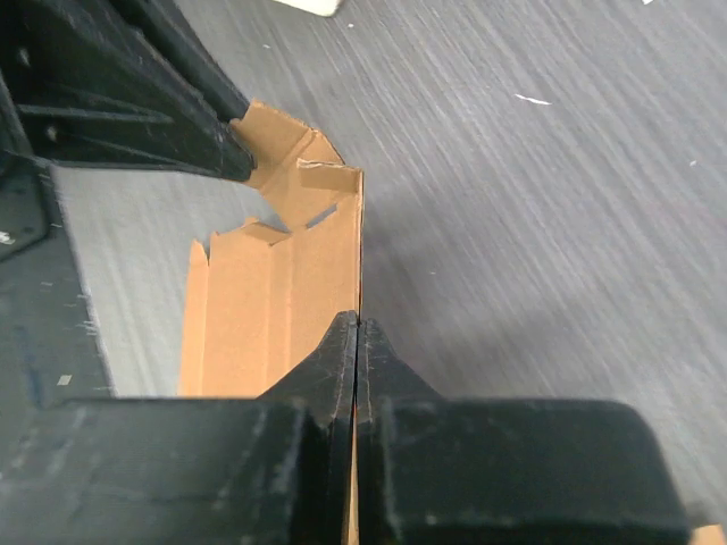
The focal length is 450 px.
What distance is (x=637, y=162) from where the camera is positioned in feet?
0.967

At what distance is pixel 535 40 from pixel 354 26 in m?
0.141

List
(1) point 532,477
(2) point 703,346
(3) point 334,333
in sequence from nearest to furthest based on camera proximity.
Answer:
(1) point 532,477 → (3) point 334,333 → (2) point 703,346

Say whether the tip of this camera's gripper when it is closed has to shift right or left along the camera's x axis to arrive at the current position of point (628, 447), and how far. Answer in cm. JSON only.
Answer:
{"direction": "right", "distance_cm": 2.2}

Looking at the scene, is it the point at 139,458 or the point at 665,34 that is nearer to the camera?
the point at 139,458

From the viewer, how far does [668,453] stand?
0.840 feet

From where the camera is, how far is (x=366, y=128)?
33.7 centimetres

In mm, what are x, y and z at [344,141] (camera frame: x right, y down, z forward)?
(-16, -100, 338)

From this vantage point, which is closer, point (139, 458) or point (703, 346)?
point (139, 458)

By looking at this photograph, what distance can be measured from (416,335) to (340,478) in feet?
0.779

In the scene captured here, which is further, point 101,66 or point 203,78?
point 203,78

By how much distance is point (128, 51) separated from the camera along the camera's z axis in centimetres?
14.3

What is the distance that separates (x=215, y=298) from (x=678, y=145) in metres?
0.332

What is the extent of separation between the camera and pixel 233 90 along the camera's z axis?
7.04 inches

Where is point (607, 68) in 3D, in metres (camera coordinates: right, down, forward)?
(0.172, -0.145, 0.313)

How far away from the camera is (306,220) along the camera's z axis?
0.196 m

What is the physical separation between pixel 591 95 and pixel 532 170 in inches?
2.74

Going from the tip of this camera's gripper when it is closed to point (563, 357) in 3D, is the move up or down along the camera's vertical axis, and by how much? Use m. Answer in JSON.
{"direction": "down", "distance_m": 0.035}

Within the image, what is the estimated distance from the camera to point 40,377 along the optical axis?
34.1 cm

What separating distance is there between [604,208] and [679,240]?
0.159 ft

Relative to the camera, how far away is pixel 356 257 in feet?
0.510

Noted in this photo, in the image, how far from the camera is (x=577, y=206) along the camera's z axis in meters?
0.296

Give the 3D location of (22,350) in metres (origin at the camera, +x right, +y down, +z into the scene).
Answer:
(-0.272, 0.062, 0.348)

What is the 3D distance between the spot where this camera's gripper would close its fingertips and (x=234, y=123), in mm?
96

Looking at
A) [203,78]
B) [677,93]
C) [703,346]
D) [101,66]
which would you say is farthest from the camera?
[677,93]

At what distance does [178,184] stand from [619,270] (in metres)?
0.330

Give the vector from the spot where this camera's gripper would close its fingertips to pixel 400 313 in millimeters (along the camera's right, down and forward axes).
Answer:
(27, 10, 153)
